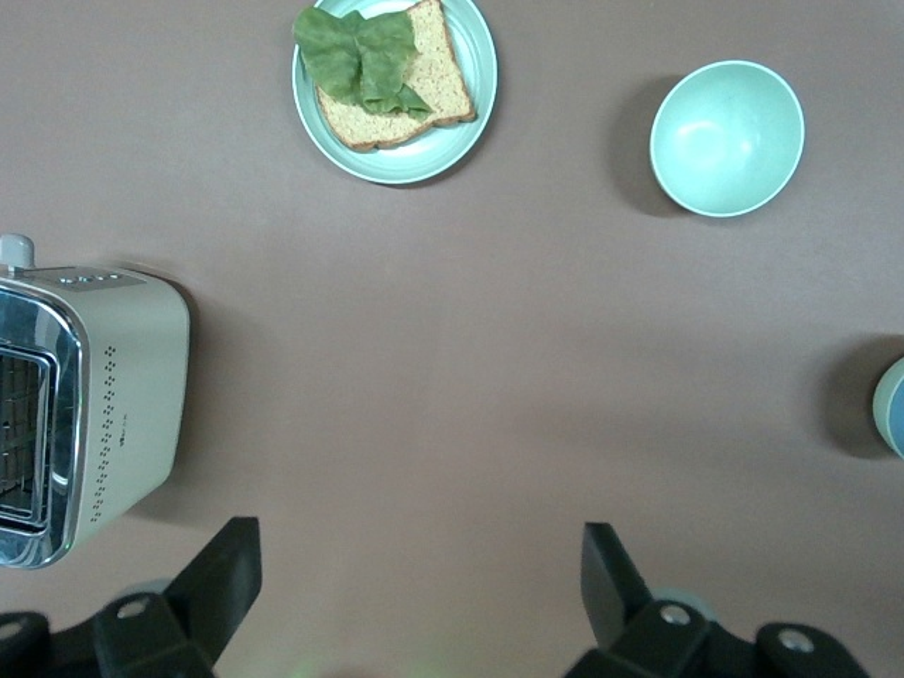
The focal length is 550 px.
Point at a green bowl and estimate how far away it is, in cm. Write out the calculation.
Position in the image: (725, 137)
Edge pixels: (727, 61), (727, 216)
Apparent size = 216 - 61 = 155 px
Real size ≈ 13.6 cm
Distance from the camera = focal length * real size / apparent size = 550 * 13.6 / 155 = 48.3 cm
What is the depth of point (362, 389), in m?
0.610
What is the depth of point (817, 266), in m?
0.555
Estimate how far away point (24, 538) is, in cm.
47.1
